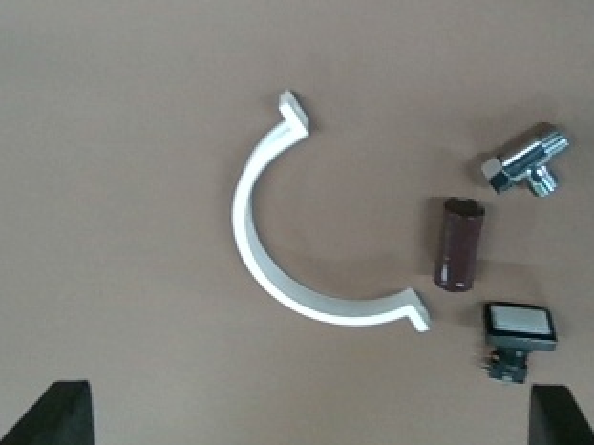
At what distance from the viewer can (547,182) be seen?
0.490 meters

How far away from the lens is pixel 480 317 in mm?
561

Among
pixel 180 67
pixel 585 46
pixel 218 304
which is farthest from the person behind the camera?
pixel 218 304

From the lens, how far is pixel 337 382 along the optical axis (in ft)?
1.980

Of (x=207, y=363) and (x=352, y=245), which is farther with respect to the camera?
(x=207, y=363)

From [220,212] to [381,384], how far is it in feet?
0.622

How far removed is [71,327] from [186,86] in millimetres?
226

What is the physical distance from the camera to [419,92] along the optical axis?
0.489 metres

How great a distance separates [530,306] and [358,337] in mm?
133

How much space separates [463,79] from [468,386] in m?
0.251

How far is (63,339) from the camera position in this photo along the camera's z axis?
0.616 meters

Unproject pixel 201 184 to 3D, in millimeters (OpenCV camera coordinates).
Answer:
(-68, -28, 539)

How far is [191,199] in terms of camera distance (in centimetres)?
54.6

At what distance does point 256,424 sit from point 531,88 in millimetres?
352

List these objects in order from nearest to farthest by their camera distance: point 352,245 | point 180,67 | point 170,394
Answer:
point 180,67 < point 352,245 < point 170,394

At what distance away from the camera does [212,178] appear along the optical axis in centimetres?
53.6

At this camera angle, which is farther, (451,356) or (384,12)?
(451,356)

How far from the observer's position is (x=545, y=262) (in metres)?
0.534

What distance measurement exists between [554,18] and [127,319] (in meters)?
0.389

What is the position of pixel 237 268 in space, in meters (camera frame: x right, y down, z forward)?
(-0.043, 0.033, 0.567)

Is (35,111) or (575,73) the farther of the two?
(35,111)

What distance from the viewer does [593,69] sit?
1.530 feet

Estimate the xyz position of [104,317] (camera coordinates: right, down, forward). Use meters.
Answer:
(-0.149, 0.073, 0.602)
